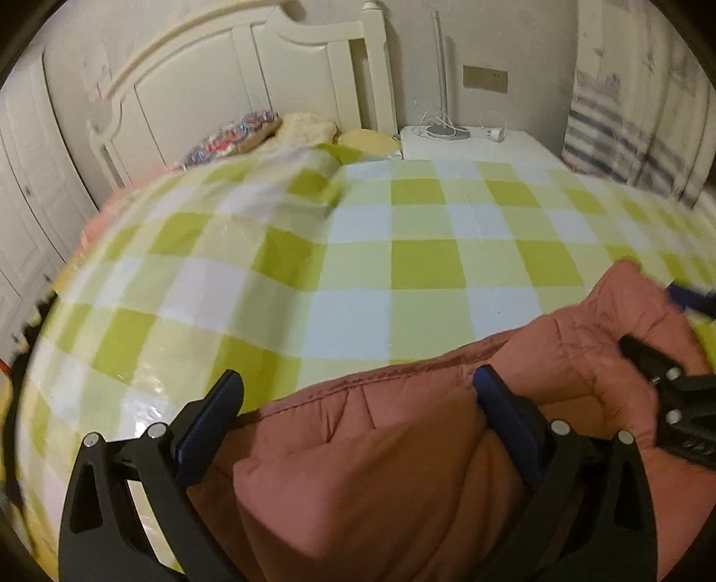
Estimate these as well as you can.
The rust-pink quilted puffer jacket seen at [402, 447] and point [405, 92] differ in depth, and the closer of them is the rust-pink quilted puffer jacket seen at [402, 447].
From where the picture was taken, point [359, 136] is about 82.1 centimeters away.
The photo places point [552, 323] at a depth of 11.5 centimeters.
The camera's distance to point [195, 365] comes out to 14.9 centimeters.
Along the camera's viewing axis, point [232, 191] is 25.1 centimeters out.
